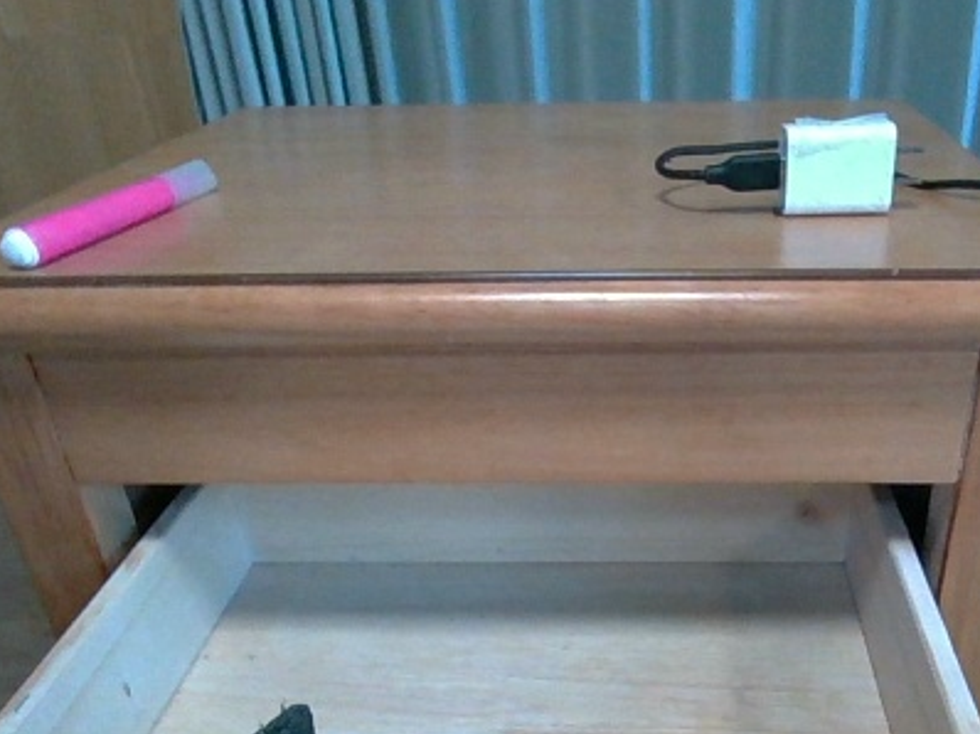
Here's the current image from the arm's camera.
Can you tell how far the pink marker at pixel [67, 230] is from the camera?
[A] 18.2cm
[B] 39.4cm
[B]
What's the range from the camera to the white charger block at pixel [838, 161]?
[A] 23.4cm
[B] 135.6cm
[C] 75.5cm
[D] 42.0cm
[D]
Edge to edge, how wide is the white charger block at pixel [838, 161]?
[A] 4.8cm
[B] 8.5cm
[A]
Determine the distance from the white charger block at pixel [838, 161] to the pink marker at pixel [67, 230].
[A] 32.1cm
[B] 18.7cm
[A]
